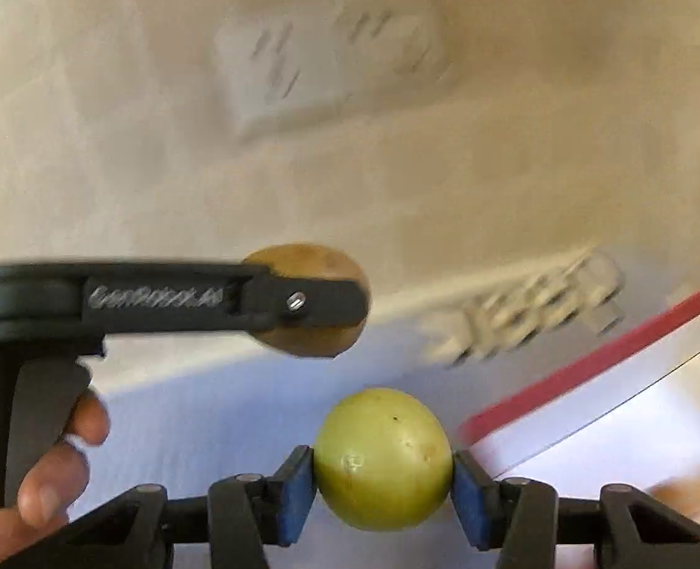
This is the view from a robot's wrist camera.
Need depth of the pale blue quilted mat seen at (234, 423) from the camera. Give it in centimetres. Format: JSON
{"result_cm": 37}
What's the depth to the white socket plate seen at (333, 68)? Give it in centimetres. Format: JSON
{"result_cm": 32}
Checking: how far is the box seen at (588, 380) from my camera right now? Give it in centimetres. Format: JSON
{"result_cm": 24}
Which is the far one, the tiled wall seen at (508, 168) or the spot at (685, 160)? Format: JSON
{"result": "tiled wall seen at (508, 168)"}
Which is farther from the spot the photo was taken from, the spot at (349, 131) or the spot at (580, 485)? Format: JSON
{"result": "spot at (349, 131)"}
what depth is the spot at (67, 167) at
Give it in centimetres. Format: JSON
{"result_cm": 32}
what is distance of the spot at (581, 292) to the camera
Give it in centimetres. Format: JSON
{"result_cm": 37}
